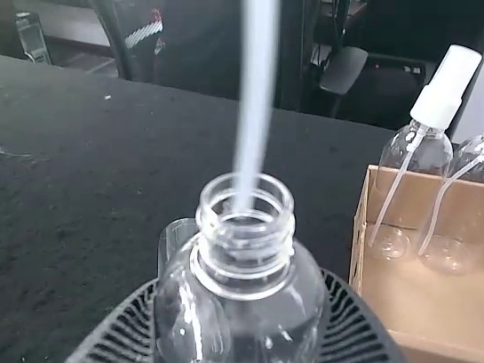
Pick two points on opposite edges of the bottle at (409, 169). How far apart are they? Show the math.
True span ≈ 13.5 cm
Opposite edges: (371, 248), (469, 49)
Apparent span = √((469 - 371)² + (248 - 49)²) = 222 px
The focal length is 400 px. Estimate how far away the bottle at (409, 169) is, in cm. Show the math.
Depth = focal length × true span / apparent span = 400 × 13.5 / 222 = 24.3 cm
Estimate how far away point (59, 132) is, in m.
0.39
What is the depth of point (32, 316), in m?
0.24
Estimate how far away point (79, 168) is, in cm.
35.0
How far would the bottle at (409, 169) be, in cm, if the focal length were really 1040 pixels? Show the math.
Depth = focal length × true span / apparent span = 1040 × 13.5 / 222 = 63.2 cm
